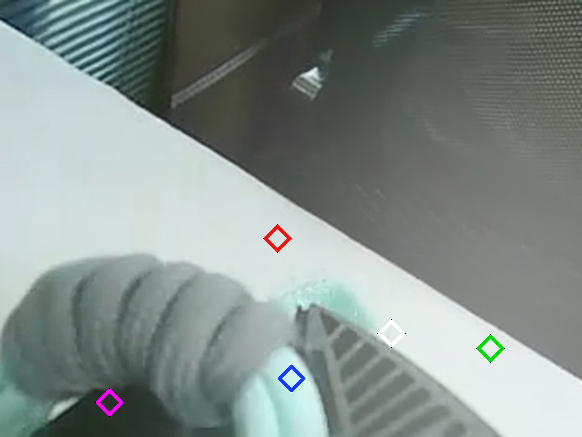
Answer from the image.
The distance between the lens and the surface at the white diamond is 477mm.
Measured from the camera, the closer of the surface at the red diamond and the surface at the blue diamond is the surface at the blue diamond.
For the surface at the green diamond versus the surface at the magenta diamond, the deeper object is the surface at the green diamond.
